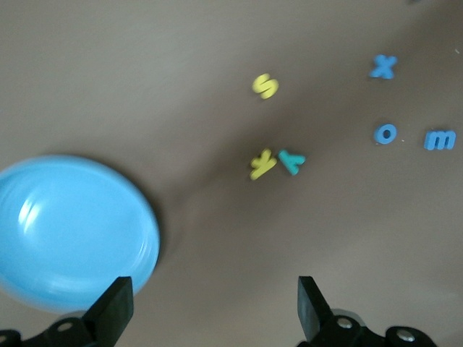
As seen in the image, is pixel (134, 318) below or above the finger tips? below
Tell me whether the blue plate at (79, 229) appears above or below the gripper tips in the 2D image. above
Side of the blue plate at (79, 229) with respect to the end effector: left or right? left
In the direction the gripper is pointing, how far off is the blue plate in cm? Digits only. 16.9
